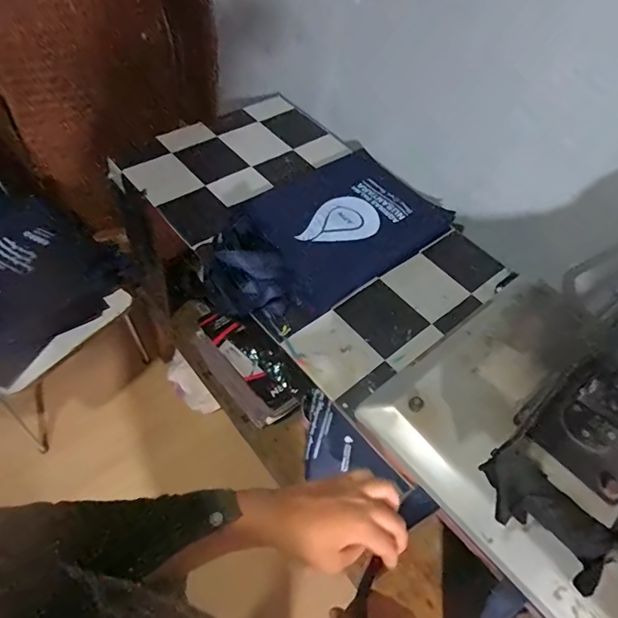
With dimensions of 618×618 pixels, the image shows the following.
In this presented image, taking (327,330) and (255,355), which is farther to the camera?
(255,355)

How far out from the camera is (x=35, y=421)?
1403mm

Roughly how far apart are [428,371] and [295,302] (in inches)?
13.42

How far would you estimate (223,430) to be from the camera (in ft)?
5.209

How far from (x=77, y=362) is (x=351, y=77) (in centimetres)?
124.4

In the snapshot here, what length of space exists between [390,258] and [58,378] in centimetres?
122.4

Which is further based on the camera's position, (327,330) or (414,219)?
(414,219)

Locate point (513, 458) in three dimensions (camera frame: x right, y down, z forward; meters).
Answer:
(0.184, 0.134, 0.419)

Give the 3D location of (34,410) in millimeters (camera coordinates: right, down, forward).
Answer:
(-816, 301, 1392)

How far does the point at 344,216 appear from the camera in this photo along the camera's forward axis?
1010 millimetres

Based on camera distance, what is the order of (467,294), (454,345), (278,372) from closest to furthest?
(454,345), (467,294), (278,372)

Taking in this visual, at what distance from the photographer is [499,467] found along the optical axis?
421mm

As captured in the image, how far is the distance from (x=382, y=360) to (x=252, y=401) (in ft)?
1.604

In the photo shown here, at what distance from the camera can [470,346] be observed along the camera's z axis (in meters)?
0.615

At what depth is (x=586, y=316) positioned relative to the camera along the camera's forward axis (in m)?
0.662

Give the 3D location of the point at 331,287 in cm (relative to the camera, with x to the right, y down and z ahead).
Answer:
(4.2, -4.1, 89.4)

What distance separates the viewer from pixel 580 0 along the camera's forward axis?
0.873 m

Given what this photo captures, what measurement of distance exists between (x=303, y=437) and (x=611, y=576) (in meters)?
0.788

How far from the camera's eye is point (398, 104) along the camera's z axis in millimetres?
1178

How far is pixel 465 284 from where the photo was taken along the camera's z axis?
96.1cm

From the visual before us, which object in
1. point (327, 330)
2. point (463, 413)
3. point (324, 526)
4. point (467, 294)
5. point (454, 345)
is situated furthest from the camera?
point (467, 294)

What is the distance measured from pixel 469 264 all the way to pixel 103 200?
887 millimetres
